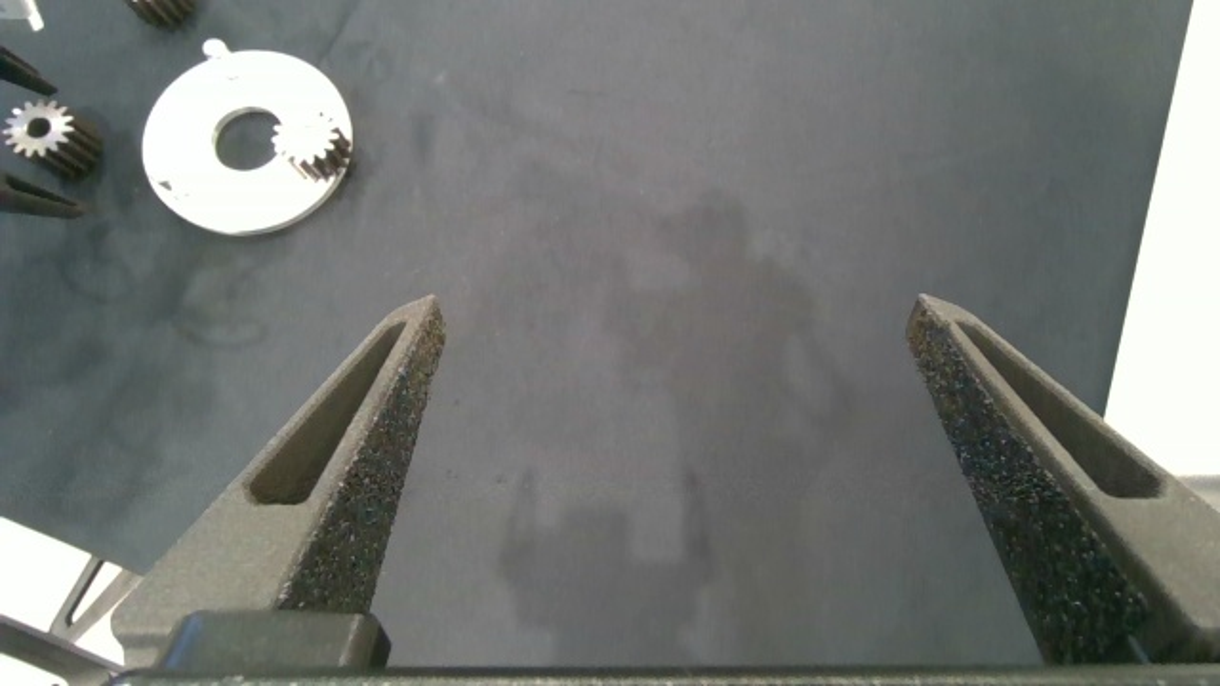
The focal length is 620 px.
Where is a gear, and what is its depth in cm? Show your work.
Pixel: (48, 134)
Edges: (40, 163), (68, 110)
Apparent size = √((68 − 40)² + (163 − 110)²) = 60 px
Physical size ≈ 3.9 cm
Depth = focal length × physical size / apparent size = 620 × 3.9 / 60 = 40.3 cm
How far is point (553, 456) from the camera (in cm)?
40.3
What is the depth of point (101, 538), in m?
0.378
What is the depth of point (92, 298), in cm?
41.0
